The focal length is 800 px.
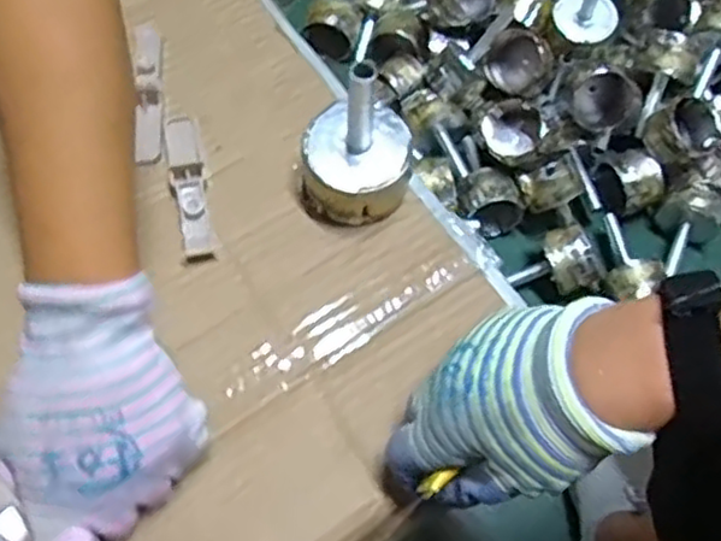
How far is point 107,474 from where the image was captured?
0.354 metres

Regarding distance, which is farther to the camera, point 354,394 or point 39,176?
point 354,394

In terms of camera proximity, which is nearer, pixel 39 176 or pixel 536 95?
pixel 39 176

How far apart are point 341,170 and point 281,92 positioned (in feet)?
0.328

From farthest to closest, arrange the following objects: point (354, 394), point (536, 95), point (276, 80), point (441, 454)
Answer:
point (536, 95)
point (276, 80)
point (354, 394)
point (441, 454)

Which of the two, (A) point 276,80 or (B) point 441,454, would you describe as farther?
(A) point 276,80

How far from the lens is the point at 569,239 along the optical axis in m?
0.737

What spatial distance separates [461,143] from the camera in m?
0.842

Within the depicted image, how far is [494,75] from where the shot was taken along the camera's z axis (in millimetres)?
823

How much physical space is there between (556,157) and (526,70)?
96 millimetres

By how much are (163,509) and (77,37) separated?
0.229 metres

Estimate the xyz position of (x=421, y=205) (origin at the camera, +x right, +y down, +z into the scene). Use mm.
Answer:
(38, -40, 486)

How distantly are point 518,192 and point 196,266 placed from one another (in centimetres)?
40.4

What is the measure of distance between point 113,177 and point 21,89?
55 millimetres

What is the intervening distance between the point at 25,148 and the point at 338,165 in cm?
16.2

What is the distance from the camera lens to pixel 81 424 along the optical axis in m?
0.357

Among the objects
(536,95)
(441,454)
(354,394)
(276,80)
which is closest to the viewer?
(441,454)

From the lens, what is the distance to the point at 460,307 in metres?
0.457

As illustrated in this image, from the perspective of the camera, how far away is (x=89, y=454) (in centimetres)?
35.2

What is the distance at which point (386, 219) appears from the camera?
47.8 cm

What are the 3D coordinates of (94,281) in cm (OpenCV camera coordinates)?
(-12.5, 0.5, 37.9)

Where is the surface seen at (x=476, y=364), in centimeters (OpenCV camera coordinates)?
(5.1, 4.1, 35.1)

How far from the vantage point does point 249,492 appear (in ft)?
1.345
